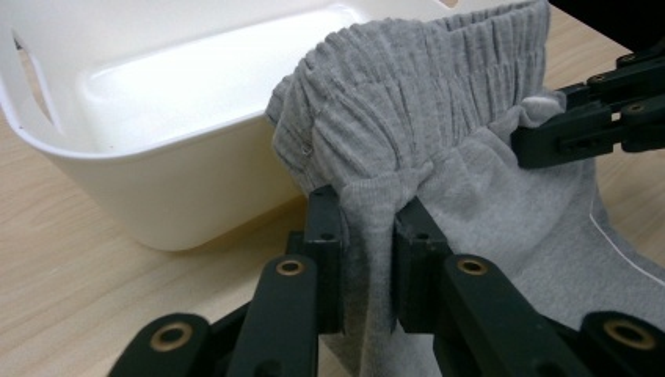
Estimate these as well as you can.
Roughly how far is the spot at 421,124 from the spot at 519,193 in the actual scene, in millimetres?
Somewhere around 89 mm.
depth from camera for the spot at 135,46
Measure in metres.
Maybe 0.278 m.
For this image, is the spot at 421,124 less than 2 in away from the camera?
Nope.
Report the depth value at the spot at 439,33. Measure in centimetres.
Close to 12.9 cm.
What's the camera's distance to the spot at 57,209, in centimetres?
About 19.9 cm from the camera.
